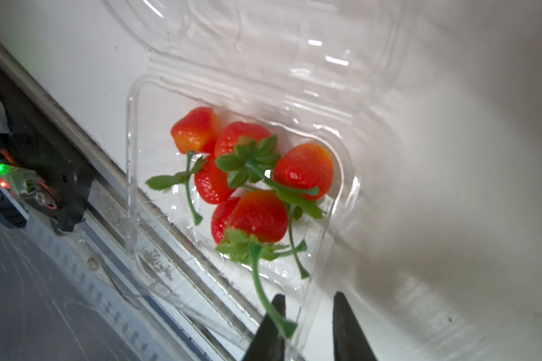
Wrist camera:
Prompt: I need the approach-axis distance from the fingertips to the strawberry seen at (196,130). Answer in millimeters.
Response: 37

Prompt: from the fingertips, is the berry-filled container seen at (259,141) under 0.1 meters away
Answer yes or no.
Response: yes

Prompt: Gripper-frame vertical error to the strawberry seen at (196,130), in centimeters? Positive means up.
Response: 6.6

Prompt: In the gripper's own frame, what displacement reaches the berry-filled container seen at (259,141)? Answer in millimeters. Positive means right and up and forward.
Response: [-19, 63, 29]

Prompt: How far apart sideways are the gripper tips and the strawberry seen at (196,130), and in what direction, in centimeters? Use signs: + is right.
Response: -5.0

